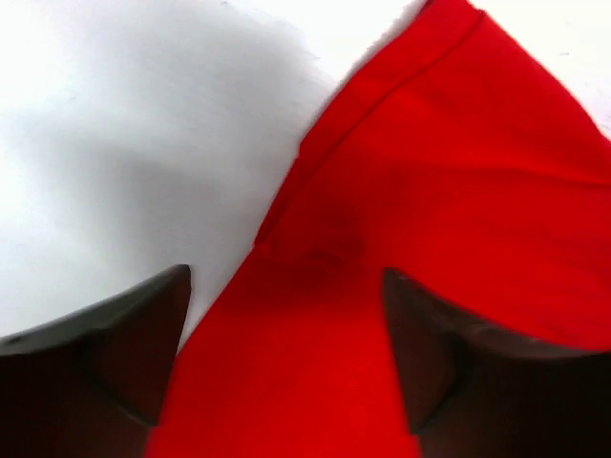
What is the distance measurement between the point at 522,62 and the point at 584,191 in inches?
2.93

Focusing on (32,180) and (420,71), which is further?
(32,180)

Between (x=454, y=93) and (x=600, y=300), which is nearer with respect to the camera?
(x=454, y=93)

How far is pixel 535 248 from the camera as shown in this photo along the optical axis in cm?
19.2

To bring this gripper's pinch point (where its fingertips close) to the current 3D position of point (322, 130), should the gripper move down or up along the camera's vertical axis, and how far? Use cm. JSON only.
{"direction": "up", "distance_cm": 6.1}

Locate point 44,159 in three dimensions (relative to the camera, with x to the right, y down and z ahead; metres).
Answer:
(-0.113, -0.032, 0.165)

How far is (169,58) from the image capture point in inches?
5.77

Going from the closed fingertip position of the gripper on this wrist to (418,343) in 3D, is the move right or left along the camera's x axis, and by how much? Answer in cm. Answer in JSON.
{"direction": "right", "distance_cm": 4.1}

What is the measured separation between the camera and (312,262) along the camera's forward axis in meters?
0.192

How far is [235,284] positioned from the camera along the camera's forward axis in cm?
19.8

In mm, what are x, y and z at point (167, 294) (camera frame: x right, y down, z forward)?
(-46, 22, 133)

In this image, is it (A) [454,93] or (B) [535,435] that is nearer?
(B) [535,435]

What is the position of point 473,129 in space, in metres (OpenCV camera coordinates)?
(0.076, -0.045, 0.161)

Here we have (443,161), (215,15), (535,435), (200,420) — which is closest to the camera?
(535,435)

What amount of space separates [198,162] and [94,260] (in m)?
0.079

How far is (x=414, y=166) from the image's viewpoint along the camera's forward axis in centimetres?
17.0

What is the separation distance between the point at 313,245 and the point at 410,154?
0.063 metres

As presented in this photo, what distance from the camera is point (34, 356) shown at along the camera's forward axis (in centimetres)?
6.8

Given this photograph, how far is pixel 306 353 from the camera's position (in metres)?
0.211

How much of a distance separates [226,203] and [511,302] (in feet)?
0.531

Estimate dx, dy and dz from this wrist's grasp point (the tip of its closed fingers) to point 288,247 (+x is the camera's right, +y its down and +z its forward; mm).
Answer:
(1, -9, 39)

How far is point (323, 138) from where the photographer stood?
0.163 metres

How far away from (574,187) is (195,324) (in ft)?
0.680

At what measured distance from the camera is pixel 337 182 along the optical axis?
6.82 inches

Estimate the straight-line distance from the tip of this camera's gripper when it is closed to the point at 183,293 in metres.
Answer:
0.042

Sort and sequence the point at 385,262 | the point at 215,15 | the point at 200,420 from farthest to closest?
1. the point at 200,420
2. the point at 385,262
3. the point at 215,15

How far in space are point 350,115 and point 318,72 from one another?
22 millimetres
